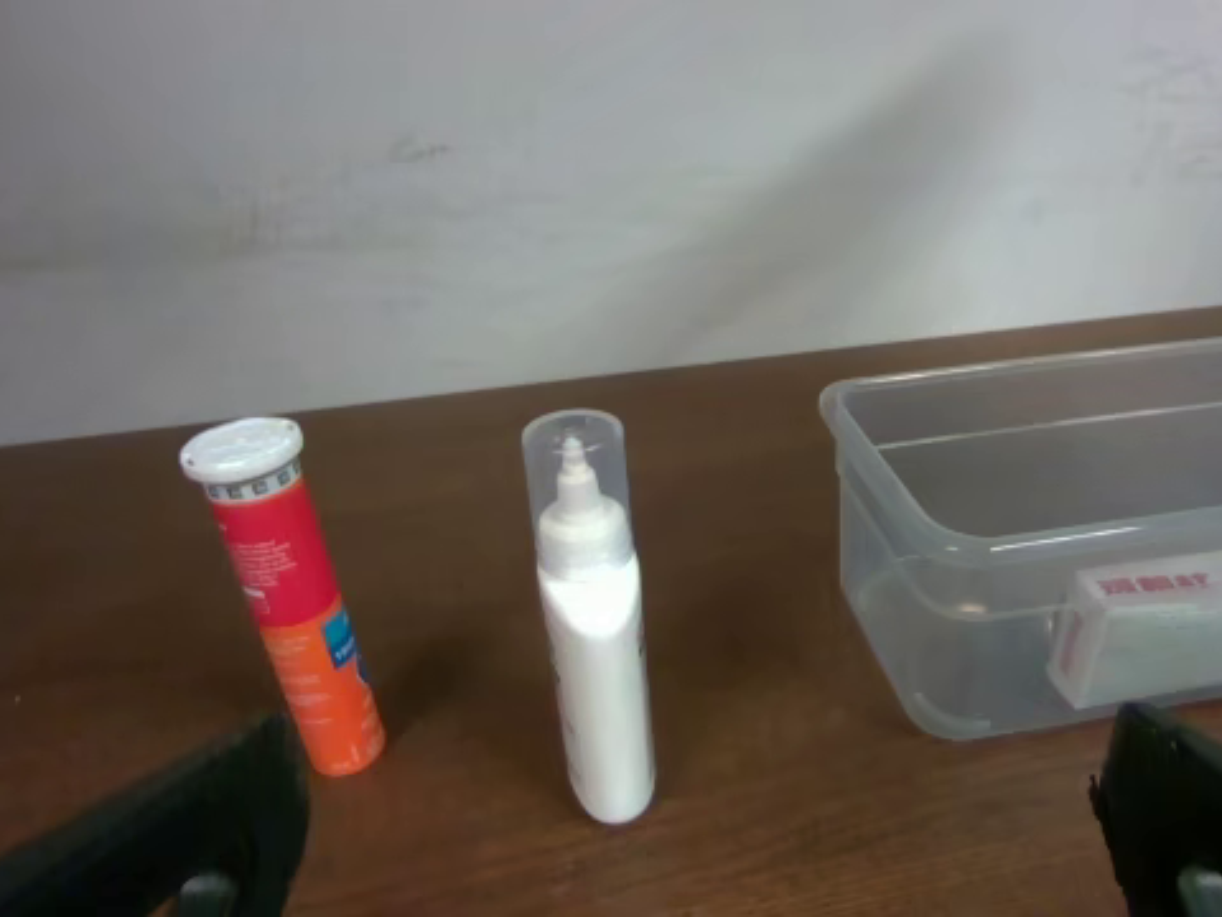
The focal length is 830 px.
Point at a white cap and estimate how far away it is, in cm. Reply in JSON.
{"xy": [240, 449], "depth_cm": 25.0}
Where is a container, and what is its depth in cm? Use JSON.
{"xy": [1050, 469], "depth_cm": 40.1}
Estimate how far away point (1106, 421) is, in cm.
39.4
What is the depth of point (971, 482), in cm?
39.5
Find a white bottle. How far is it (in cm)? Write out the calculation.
Position in the image: (586, 518)
Endpoints: (547, 622), (639, 613)
Size in pixels = √((639 − 547)² + (622 − 613)²) = 92 px
True size ≈ 2.7 cm
Distance = focal length × true size ÷ size in pixels = 830 × 2.7 ÷ 92 = 24.4 cm
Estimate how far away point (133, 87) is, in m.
0.488
